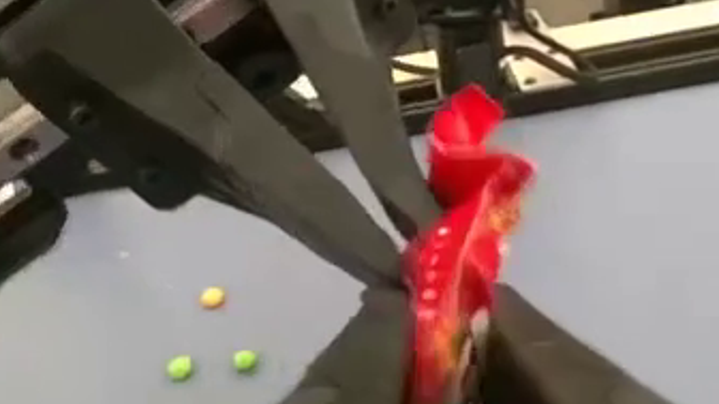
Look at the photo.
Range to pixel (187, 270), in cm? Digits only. 46.7
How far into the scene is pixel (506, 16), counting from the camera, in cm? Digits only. 52.9
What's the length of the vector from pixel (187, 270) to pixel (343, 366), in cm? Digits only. 40.7
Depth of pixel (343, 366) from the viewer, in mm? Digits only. 76
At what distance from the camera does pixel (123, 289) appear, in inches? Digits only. 18.2
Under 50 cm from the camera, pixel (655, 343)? Yes
